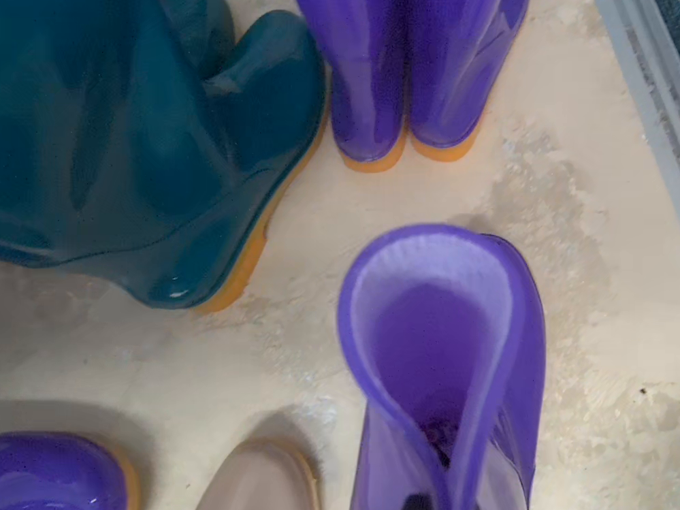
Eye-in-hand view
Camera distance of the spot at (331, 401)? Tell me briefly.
The spot at (331, 401) has a depth from the camera of 352 millimetres.
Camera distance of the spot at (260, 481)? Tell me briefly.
The spot at (260, 481) has a depth from the camera of 309 millimetres.
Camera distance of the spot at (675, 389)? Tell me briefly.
The spot at (675, 389) has a depth from the camera of 293 millimetres.
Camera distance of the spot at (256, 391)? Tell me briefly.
The spot at (256, 391) has a depth from the camera of 367 millimetres.
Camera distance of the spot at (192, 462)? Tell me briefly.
The spot at (192, 462) has a depth from the camera of 360 millimetres.
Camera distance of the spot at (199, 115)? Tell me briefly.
The spot at (199, 115) has a depth from the camera of 303 millimetres.
